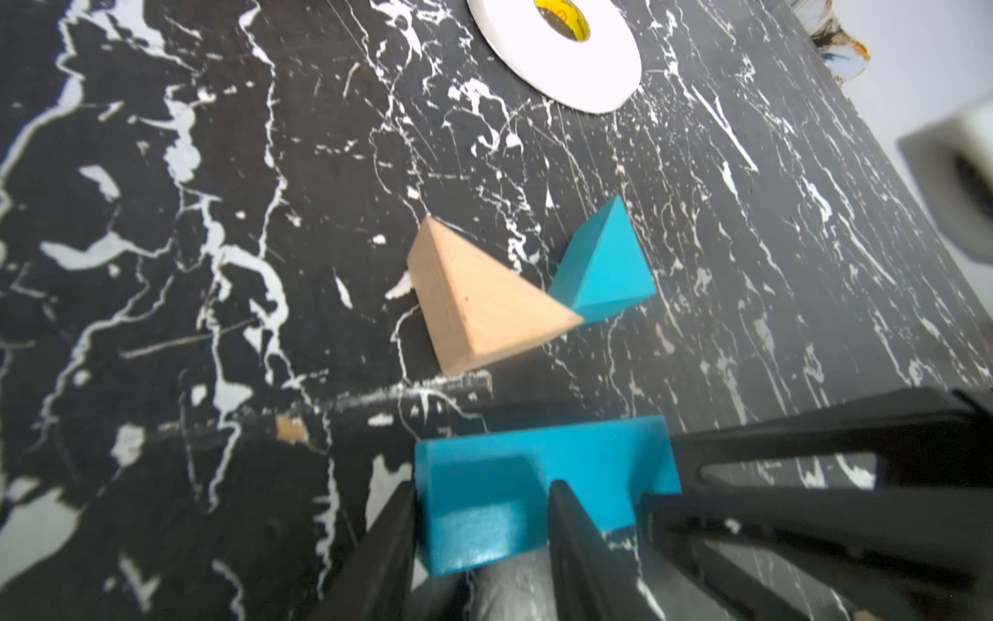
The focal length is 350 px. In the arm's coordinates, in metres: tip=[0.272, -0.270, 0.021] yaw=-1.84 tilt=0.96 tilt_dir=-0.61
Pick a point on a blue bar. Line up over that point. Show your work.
Blue bar: at (538, 457)
Spot straight below the gripper: (486, 498)
Gap right in the image ≈ 0.008 m
Gap up in the image ≈ 0.008 m
Image right, in the arm's axes = (cos(yaw), sin(yaw)) = (cos(-1.84), sin(-1.84)) = (-0.266, -0.964)
Image up, in the arm's axes = (-sin(yaw), cos(yaw)) = (0.964, -0.266)
Move = gap right × image right + gap up × image up = 0.008 × (-0.266, -0.964) + 0.008 × (0.964, -0.266) = (0.006, -0.010) m
Goal = tip + move = (0.272, -0.270) + (0.006, -0.010) = (0.278, -0.280) m
Distance to move = √(0.006² + (-0.010)²) = 0.012 m
Already lined up (within 0.02 m)? 0.012 < 0.02, so yes
